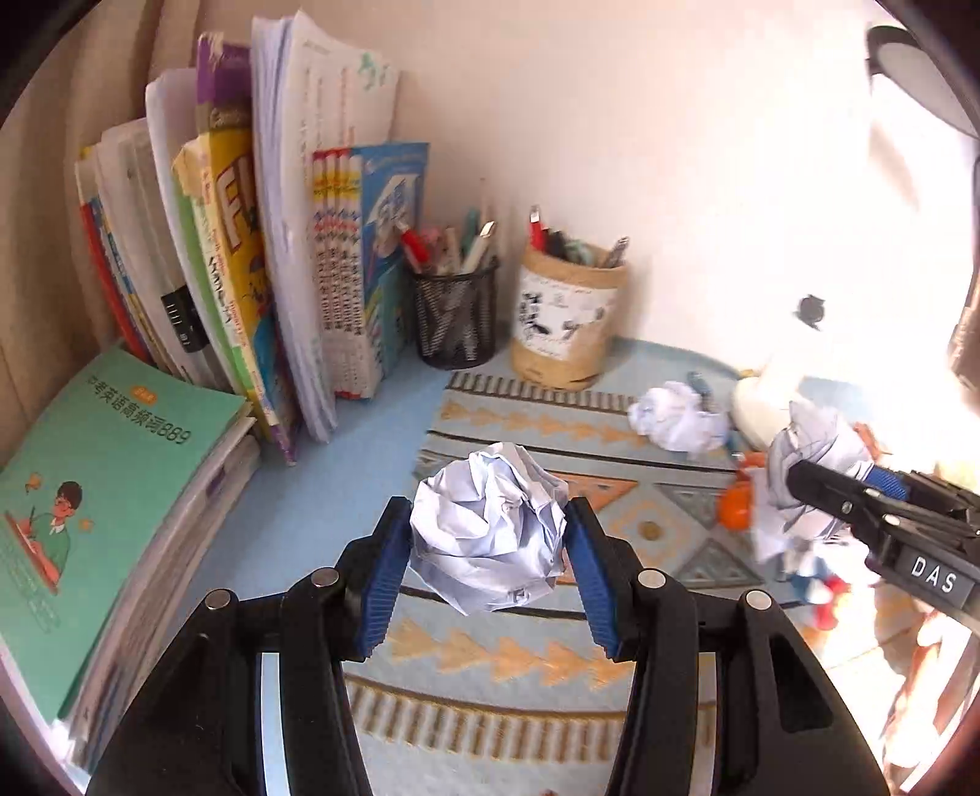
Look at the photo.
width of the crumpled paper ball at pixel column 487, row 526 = 2 inches.
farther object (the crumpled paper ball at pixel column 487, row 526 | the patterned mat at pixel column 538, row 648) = The patterned mat.
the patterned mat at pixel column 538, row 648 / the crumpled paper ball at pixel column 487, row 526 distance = 5 inches.
